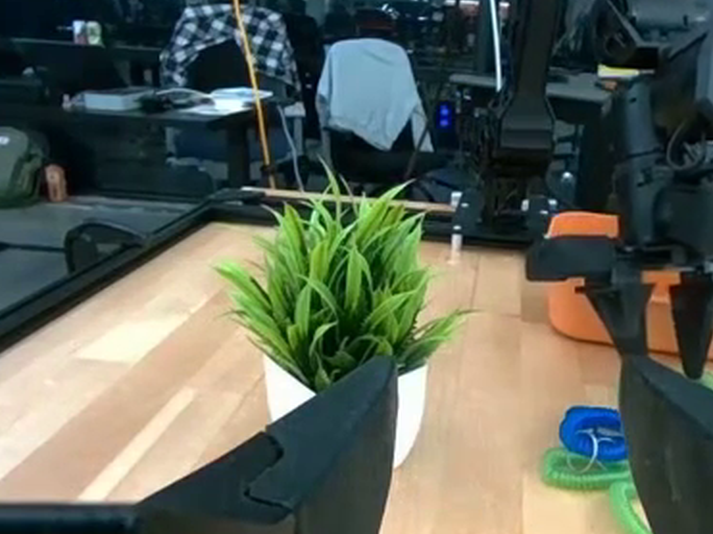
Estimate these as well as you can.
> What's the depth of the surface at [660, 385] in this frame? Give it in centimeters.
8.5cm or so.
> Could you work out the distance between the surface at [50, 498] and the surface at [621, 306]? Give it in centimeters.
Approximately 35.0cm.
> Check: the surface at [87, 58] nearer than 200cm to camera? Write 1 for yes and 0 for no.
0
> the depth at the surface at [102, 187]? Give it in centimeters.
The camera is 301.4cm from the surface at [102, 187].
